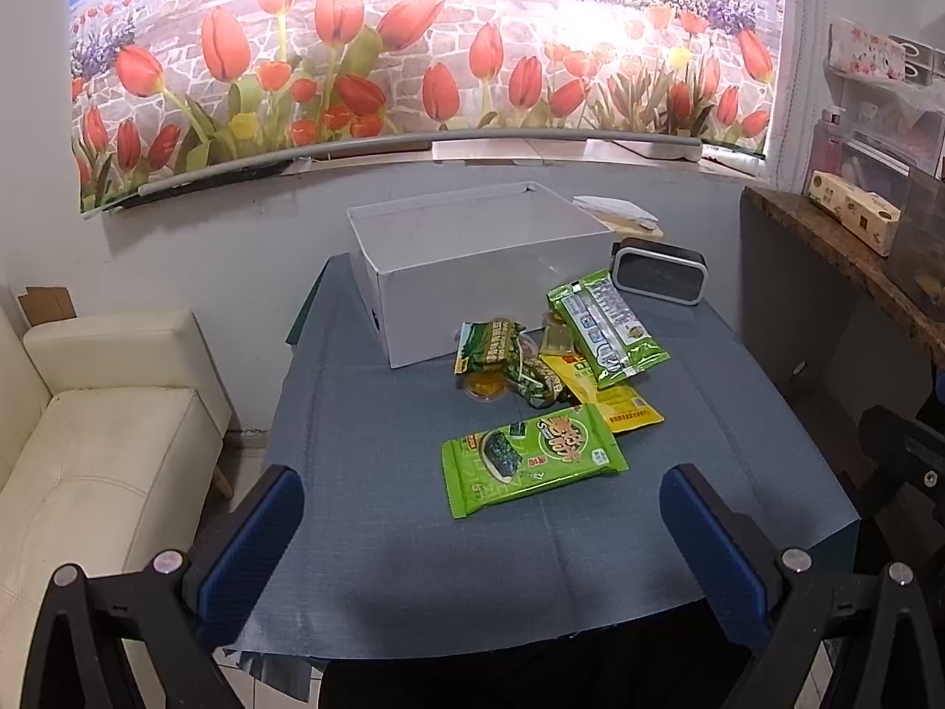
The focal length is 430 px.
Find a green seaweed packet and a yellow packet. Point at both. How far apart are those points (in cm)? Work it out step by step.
Green seaweed packet: pixel (612, 339), depth: about 43.7 cm
Yellow packet: pixel (624, 409), depth: about 40.2 cm
Gap in the image plane: about 6.8 cm
Depth gap = 43.7 - 40.2 = 3.5 cm
Straight-line distance = sqrt(gap in the image plane^2 + depth gap^2) = sqrt(6.8^2 + 3.5^2) = 7.6 cm
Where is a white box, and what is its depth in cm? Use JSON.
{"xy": [436, 263], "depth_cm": 41.6}
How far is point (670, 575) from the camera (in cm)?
28.3
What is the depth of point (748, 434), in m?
0.393
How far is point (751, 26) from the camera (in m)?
0.590
